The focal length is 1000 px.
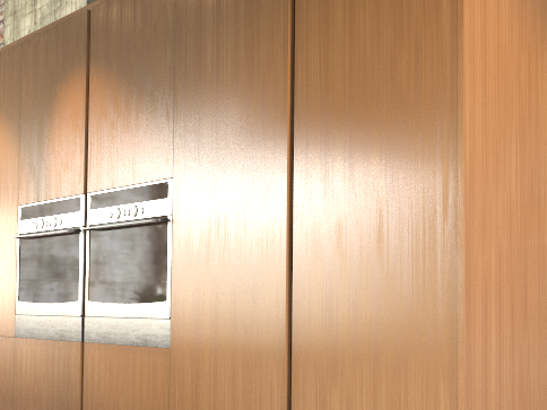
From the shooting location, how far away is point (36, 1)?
8015mm

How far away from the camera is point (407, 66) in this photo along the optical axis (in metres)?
3.52

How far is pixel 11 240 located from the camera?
613 cm

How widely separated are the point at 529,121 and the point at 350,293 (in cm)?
88

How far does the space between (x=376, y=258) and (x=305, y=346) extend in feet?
1.69

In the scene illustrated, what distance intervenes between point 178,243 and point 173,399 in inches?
28.2

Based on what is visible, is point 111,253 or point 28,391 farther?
point 28,391

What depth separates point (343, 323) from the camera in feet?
12.1

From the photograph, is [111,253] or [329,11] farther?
[111,253]

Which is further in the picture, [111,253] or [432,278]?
[111,253]

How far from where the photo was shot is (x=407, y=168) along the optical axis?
3.48 metres

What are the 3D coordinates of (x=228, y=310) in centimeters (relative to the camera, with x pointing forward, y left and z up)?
(427, 19, -45)

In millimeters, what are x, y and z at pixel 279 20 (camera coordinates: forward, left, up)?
(4128, -26, 749)

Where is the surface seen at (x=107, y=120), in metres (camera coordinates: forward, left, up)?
(5.25, 0.86, 0.44)

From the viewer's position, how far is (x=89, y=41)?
18.1ft

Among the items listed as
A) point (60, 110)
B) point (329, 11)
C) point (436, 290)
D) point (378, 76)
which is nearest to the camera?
point (436, 290)

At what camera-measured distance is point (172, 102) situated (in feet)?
15.6

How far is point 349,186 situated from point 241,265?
28.9 inches

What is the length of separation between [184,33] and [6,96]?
2.06 metres

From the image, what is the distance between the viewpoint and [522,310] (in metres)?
3.41

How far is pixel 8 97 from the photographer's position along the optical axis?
6.30 m

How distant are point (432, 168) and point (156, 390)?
77.4 inches

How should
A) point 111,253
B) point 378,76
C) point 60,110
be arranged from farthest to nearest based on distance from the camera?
1. point 60,110
2. point 111,253
3. point 378,76
